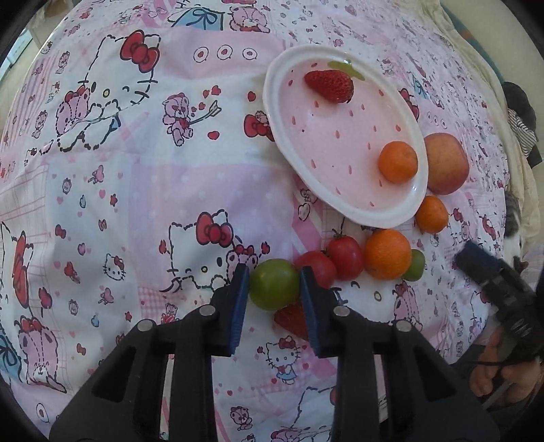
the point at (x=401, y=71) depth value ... 21.0 cm
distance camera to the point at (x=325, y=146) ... 17.8 cm
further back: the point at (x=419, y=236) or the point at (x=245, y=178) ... The point at (x=419, y=236)
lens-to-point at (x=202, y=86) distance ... 14.3 cm
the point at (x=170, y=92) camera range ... 13.2 cm
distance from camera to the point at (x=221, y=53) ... 14.3 cm
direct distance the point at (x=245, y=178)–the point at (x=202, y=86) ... 9.4 cm
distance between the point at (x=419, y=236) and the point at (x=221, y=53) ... 28.1 cm
